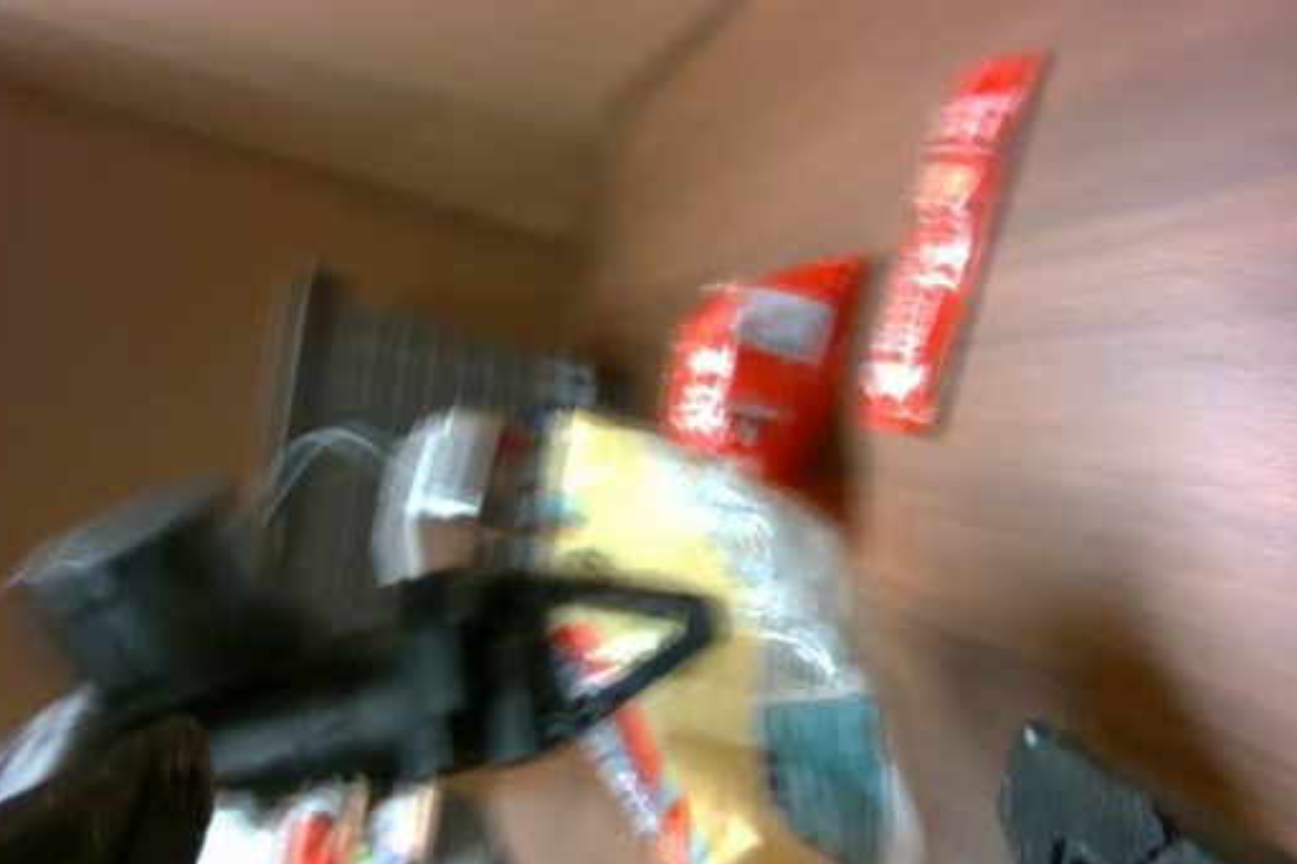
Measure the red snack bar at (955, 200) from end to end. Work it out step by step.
True size ≈ 15.6 cm
Endpoints: (886, 426), (999, 58)
Apparent size = √((999 − 886)² + (426 − 58)²) = 385 px
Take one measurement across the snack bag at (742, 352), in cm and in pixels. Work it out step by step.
True size ≈ 8.7 cm
Endpoints: (675, 337), (838, 375)
Apparent size = √((838 − 675)² + (375 − 337)²) = 167 px
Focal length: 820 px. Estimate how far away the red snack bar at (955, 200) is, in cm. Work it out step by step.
Distance from the camera = focal length × true size ÷ apparent size = 820 × 15.6 ÷ 385 = 33.2 cm
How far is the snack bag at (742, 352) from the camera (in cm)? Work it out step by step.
Distance from the camera = focal length × true size ÷ apparent size = 820 × 8.7 ÷ 167 = 42.7 cm
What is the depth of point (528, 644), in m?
0.286
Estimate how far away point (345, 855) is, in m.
2.215
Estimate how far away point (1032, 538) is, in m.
0.288
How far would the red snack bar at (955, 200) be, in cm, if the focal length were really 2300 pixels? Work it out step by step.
Distance from the camera = focal length × true size ÷ apparent size = 2300 × 15.6 ÷ 385 = 93.2 cm
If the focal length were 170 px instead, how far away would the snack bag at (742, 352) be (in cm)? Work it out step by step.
Distance from the camera = focal length × true size ÷ apparent size = 170 × 8.7 ÷ 167 = 8.9 cm
